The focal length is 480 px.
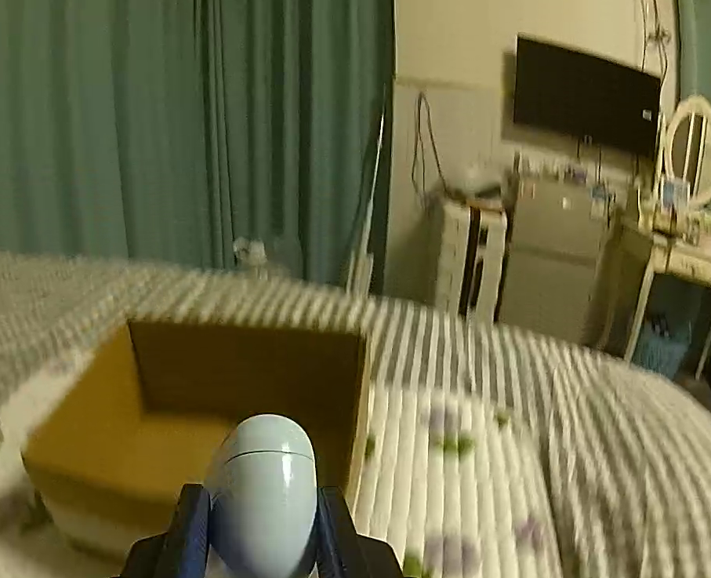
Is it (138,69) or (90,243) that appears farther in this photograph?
(138,69)

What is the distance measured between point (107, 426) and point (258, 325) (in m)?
0.162

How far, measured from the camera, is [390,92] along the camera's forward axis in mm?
2175

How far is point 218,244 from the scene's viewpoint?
250.2 cm

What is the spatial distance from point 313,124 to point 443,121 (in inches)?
24.41

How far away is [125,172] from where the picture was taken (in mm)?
1656

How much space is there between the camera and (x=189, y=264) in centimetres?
227.4

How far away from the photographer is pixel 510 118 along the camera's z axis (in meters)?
2.088

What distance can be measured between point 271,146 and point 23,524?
227.0 centimetres

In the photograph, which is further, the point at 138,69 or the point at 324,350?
the point at 138,69

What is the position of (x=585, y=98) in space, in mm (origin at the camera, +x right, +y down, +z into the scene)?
(1088, -904, 1943)

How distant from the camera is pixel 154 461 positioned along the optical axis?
38.9 cm

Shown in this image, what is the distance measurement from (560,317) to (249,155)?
165.9 cm

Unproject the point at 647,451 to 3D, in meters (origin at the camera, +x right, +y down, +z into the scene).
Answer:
(0.288, 0.135, 0.384)

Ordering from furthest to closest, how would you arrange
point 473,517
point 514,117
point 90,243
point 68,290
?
point 514,117 → point 90,243 → point 68,290 → point 473,517

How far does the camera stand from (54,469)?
0.798 ft

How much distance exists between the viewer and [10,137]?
1.070 metres

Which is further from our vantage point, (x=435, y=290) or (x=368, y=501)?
(x=435, y=290)

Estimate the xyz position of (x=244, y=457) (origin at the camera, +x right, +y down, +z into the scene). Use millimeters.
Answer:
(-27, 41, 111)

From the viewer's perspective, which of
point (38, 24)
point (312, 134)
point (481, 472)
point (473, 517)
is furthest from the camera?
point (312, 134)

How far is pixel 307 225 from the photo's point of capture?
7.966 ft

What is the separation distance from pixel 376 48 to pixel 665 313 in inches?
72.35

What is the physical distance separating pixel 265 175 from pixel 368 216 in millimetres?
576
